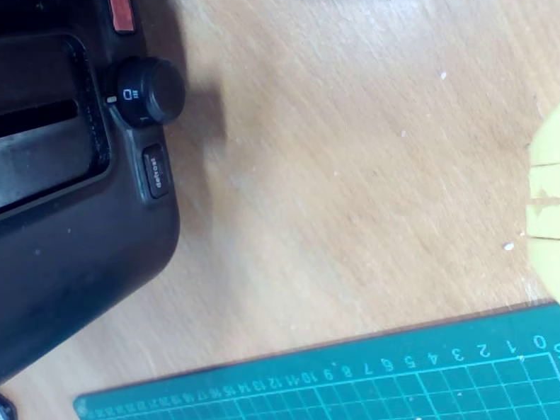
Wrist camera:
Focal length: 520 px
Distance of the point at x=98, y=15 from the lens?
It's about 25.4 cm away.

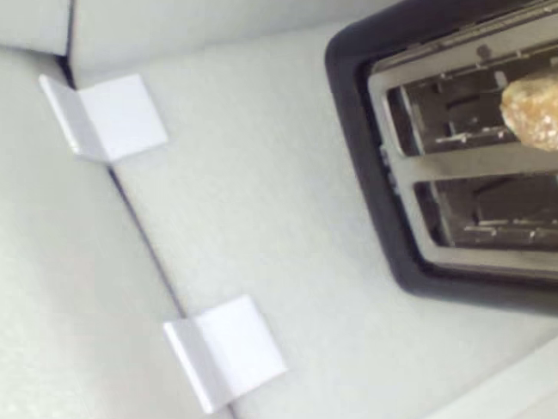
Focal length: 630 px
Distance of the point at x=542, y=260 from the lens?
It's about 41.4 cm away.

